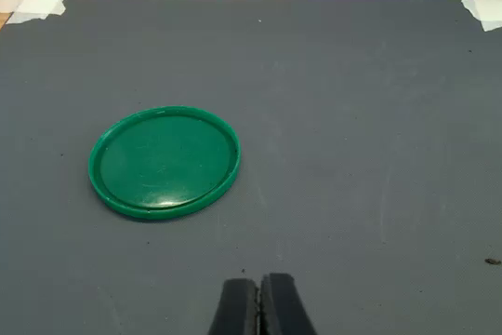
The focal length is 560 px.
The lid is roughly 86 mm across.
